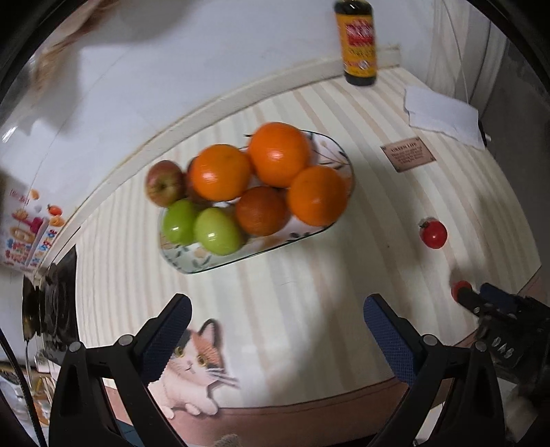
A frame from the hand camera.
Operator: How much distance separates the camera from the flowered oval plate at pixel 213,266 in cm?
Robot: 24 centimetres
Operator: Can you measure point 197,224 to point 297,60 in cm?
Robot: 34 centimetres
Operator: Tell me if point 233,85 is beyond 20 centimetres from the camera. True or false?
Robot: True
